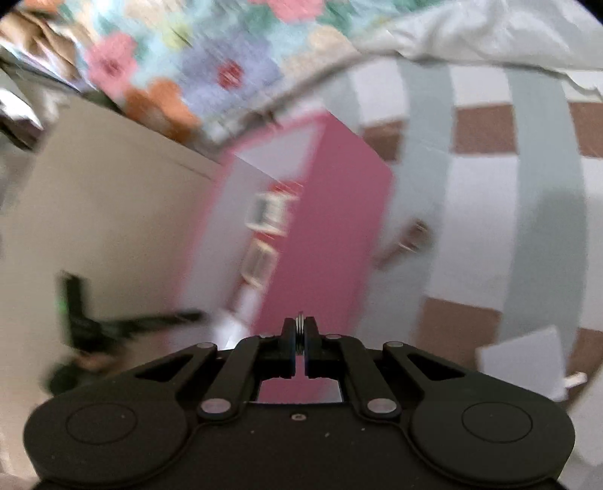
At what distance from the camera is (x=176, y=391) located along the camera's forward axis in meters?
0.060

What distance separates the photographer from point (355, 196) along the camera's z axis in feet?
0.778

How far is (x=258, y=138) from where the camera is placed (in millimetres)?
300

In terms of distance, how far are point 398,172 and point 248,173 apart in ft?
0.704

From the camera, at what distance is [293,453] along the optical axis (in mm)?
44

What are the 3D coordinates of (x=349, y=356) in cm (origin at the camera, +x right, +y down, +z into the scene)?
(1.6, 2.9, 8.2)

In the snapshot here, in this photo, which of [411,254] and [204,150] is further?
[204,150]

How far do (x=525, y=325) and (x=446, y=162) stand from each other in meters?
0.163

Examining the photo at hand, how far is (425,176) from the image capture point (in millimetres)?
244

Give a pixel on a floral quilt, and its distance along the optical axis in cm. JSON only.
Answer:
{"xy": [181, 49], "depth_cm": 29.2}

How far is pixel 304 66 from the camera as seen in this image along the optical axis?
304 mm

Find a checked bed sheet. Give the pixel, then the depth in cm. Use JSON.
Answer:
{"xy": [479, 211], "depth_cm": 19.4}

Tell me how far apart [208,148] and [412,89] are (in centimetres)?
35.6

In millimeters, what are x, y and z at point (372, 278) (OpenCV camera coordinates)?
(71, 15, 257)

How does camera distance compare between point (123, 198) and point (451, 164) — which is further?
point (123, 198)

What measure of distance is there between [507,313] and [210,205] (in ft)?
1.169

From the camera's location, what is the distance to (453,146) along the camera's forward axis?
22.5cm

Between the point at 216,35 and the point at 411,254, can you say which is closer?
the point at 411,254

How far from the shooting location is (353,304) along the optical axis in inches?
9.98
